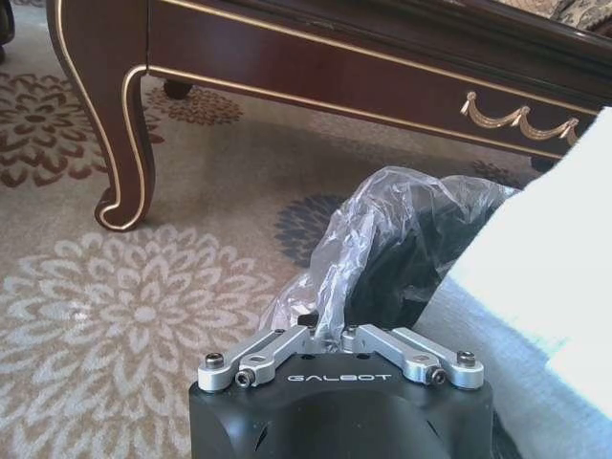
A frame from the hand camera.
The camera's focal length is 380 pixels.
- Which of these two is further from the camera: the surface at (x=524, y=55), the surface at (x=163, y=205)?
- It would be the surface at (x=163, y=205).
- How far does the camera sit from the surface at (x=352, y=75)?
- The surface at (x=352, y=75) sits about 22.7 in away.
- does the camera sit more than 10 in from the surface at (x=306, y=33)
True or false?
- true
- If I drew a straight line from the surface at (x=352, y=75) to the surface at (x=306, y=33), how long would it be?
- Approximately 3.7 in.
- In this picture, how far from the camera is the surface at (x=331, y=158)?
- That's 46.8 in.
